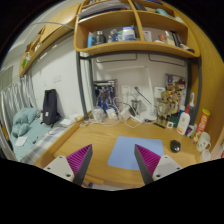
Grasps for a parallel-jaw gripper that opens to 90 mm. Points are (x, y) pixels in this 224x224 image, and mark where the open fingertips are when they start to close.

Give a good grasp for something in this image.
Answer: [[168, 146], [181, 147]]

